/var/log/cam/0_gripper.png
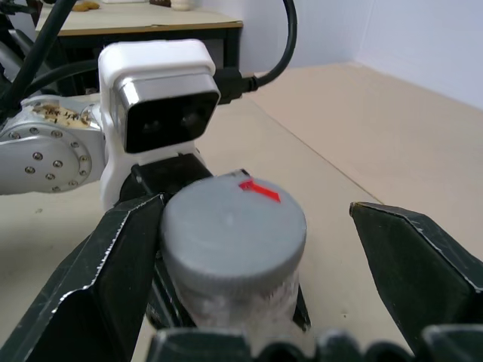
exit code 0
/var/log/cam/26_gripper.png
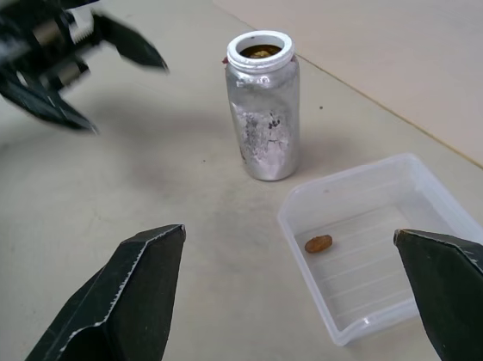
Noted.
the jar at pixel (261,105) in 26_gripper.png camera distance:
23.4 centimeters
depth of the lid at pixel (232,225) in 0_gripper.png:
8.9 centimeters
